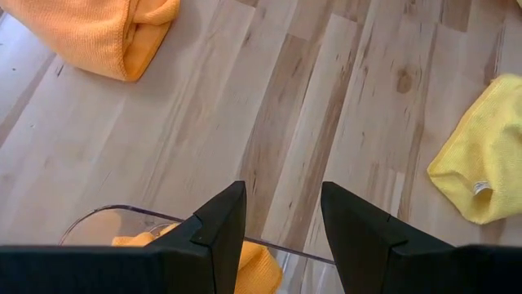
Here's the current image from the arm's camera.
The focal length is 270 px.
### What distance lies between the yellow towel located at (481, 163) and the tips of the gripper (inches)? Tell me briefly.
Something like 11.1 inches.

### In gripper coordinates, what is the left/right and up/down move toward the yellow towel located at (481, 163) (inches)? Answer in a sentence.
Go 8.8 inches right and 2.1 inches down.

